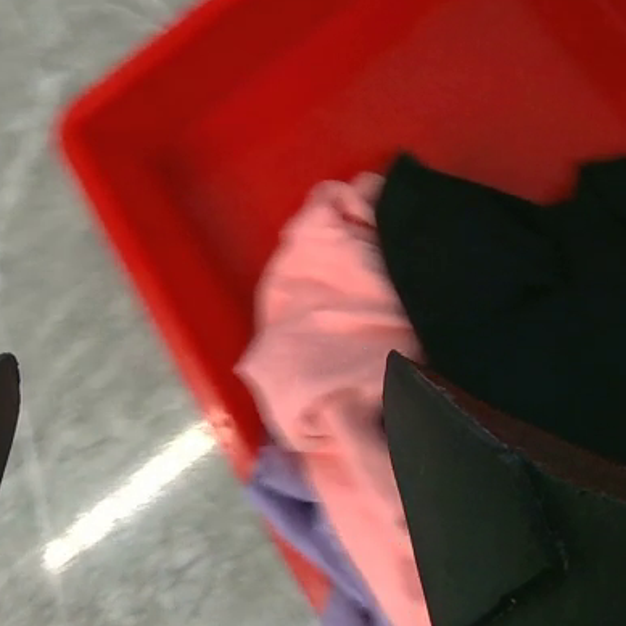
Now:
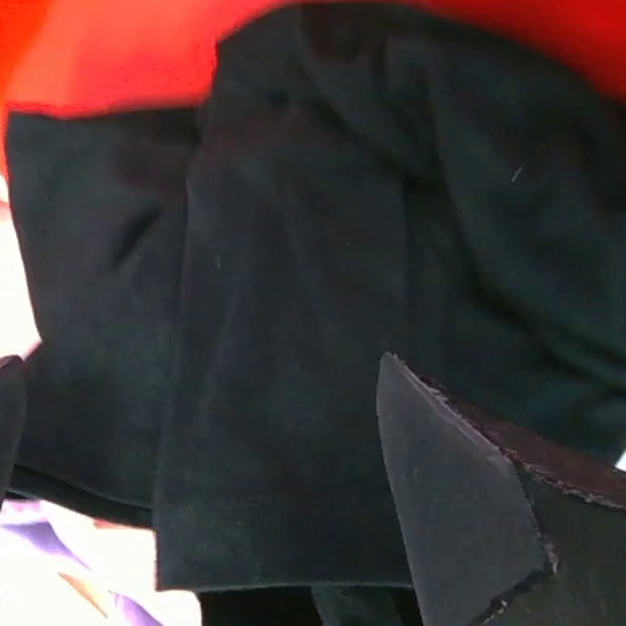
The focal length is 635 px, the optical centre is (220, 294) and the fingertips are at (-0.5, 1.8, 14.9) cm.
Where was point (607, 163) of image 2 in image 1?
out of view
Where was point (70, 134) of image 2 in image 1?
[434, 186]
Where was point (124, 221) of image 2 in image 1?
[523, 284]
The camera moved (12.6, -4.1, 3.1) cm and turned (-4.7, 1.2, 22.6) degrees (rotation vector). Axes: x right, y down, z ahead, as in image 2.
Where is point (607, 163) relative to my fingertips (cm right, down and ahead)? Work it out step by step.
Same point in image 1: out of view, so can't triangulate
Depth by eye ~ 19.6 cm
Right of the camera ~ 12.1 cm
Down from the camera ~ -4.1 cm
From the fingertips = (right, down, depth) - fingertips = (12.1, -4.1, 19.6) - (-0.5, 1.8, 14.9) = (12.6, -5.9, 4.7) cm
If I closed now, would that point be between the fingertips? no
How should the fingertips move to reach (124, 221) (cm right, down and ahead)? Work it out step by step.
Same point in image 1: (523, 284)
Lens distortion: small
Without the rotation = (523, 284) rotated by (4.7, -1.2, -22.6) degrees = (473, 120)
Shift in x = 473 - 124 = 349 px
Pixels from centre = 473 - 220 = 253 px
Depth = (focal length * move right - pixels from centre * move ahead) / shift = (635 * 12.6 - 253 * 3.1) / 349 = (8001 - 784.3) / 349 = 7216.7 / 349 = 20.7 cm
Right of the camera = (x - centre x) * depth / focal length = (124 - 220) * 20.7 / 635 = -3.1 cm
Down from the camera = (y - centre y) * depth / focal length = (221 - 294) * 20.7 / 635 = -2.4 cm
From the fingertips = (right, down, depth) - fingertips = (-3.1, -2.4, 20.7) - (-0.5, 1.8, 14.9) = (-2.6, -4.2, 5.8) cm
If I closed now, would that point be between the fingertips? no
